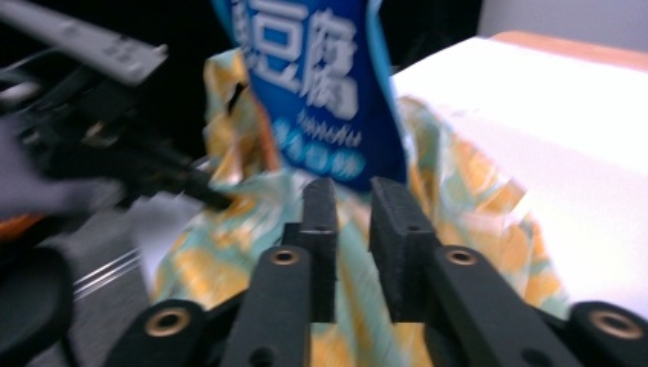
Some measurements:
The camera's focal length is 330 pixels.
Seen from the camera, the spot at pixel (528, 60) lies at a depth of 401 mm.
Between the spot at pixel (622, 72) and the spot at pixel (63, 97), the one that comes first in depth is the spot at pixel (63, 97).
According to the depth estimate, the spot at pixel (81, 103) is 190 mm from the camera.
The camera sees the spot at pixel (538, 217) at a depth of 230 mm.
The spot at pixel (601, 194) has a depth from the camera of 235 mm.
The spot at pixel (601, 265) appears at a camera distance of 197 mm.
